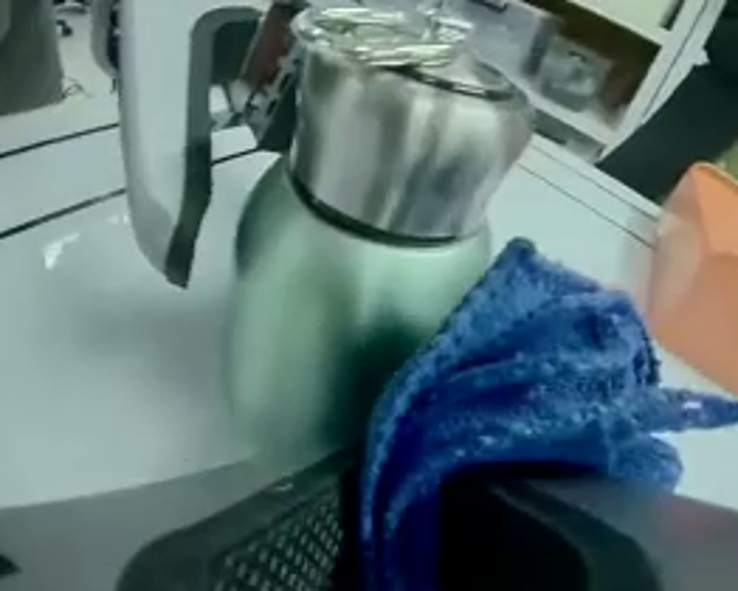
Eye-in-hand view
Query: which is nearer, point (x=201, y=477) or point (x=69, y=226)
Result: Point (x=201, y=477)
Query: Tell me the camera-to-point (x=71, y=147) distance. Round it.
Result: 24 cm
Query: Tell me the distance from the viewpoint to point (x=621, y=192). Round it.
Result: 44 cm
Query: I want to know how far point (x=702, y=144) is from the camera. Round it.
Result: 62 cm
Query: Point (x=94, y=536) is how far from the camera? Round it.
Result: 12 cm
